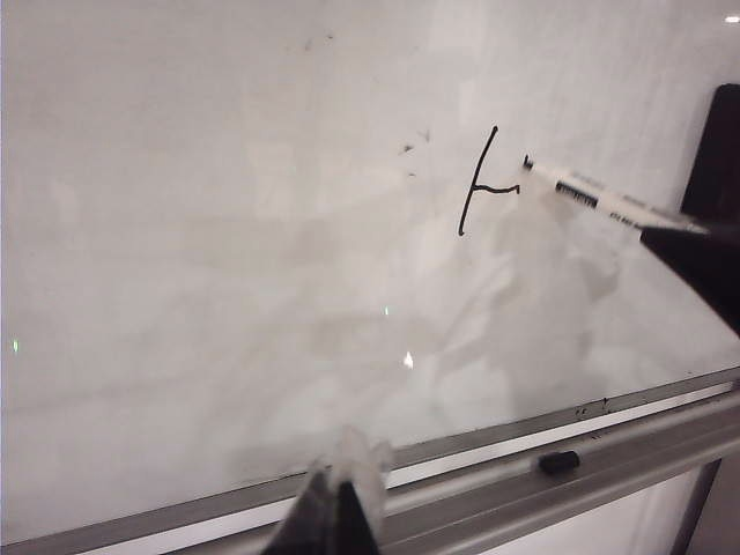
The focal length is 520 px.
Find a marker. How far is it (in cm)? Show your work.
Location: (569, 184)
Endpoints: (522, 166), (675, 228)
Apparent size = sqrt((675 - 522)**2 + (228 - 166)**2) = 165 px
Physical size ~ 10.7 cm
Distance = focal length * physical size / apparent size = 520 * 10.7 / 165 = 33.7 cm
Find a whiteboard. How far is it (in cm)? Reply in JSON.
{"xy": [243, 276], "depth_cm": 29.5}
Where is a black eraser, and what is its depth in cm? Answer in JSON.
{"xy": [556, 463], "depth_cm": 47.0}
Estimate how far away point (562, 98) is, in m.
0.354
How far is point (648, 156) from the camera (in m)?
0.416
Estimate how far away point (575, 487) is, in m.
0.450
